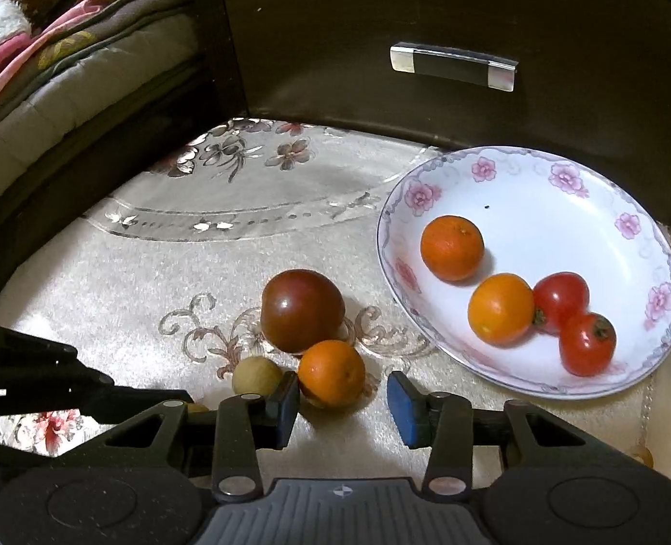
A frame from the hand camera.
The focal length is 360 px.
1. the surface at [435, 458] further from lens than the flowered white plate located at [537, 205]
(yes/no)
No.
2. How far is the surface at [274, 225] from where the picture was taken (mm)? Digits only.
252
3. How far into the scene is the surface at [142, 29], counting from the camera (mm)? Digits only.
271
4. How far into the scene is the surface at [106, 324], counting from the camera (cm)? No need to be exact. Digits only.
21
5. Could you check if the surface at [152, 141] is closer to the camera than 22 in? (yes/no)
Yes.
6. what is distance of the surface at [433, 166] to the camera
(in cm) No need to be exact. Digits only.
22
